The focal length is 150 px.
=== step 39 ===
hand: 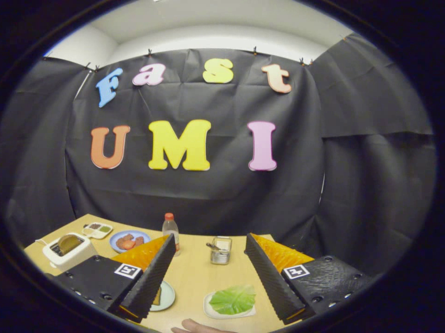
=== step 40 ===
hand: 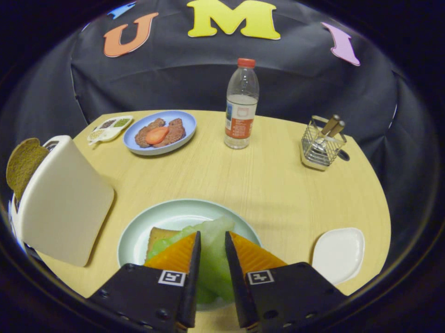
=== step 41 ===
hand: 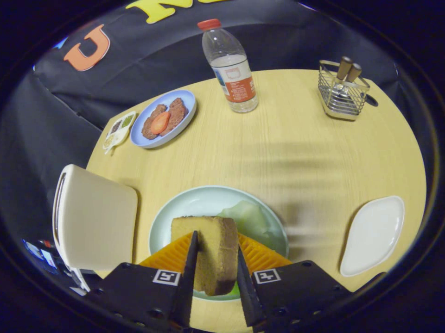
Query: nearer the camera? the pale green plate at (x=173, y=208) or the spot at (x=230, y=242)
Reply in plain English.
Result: Should be the spot at (x=230, y=242).
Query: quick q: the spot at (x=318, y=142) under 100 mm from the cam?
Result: Nope.
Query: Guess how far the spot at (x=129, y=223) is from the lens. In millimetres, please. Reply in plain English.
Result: Maybe 221 mm.
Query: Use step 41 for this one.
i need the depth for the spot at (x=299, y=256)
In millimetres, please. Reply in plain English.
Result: The spot at (x=299, y=256) sits about 147 mm away.
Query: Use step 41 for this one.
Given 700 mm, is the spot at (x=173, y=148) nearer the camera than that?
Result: Yep.
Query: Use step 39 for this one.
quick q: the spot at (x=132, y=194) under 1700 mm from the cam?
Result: Yep.
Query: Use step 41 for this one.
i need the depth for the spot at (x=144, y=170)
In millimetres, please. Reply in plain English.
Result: Approximately 301 mm.
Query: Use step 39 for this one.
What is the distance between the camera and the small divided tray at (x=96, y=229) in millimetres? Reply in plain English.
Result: Looks like 494 mm.
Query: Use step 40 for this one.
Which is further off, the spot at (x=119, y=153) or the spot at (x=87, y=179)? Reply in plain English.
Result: My answer is the spot at (x=119, y=153).
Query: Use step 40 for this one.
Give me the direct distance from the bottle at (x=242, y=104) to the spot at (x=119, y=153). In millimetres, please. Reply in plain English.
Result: They're about 329 mm apart.
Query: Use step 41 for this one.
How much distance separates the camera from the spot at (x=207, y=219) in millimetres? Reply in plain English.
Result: I'd say 127 mm.
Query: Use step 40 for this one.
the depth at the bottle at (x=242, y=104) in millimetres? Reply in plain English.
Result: Close to 261 mm.
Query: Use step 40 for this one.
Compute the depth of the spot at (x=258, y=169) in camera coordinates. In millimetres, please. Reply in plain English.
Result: Approximately 313 mm.
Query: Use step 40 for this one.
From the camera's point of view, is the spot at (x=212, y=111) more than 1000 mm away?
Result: Nope.
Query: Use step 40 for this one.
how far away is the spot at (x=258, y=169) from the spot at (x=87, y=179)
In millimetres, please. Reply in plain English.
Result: Roughly 324 mm in a straight line.
